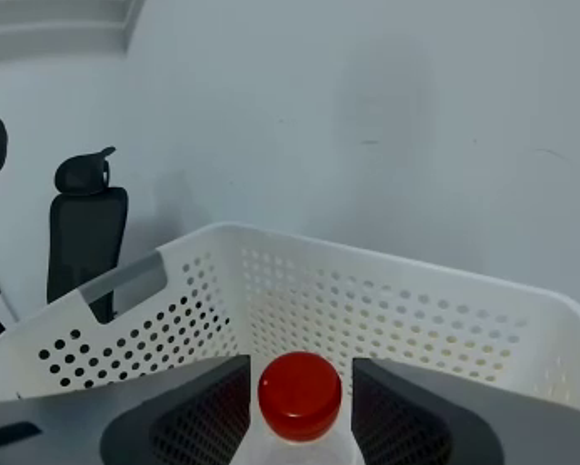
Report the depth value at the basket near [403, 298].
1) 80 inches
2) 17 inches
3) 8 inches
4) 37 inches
3) 8 inches
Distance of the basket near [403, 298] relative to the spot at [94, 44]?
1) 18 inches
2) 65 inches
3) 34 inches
2) 65 inches
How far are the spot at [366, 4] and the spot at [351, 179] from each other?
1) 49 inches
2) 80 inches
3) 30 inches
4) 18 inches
4) 18 inches
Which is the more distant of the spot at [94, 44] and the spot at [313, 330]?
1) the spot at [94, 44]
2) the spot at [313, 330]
1) the spot at [94, 44]
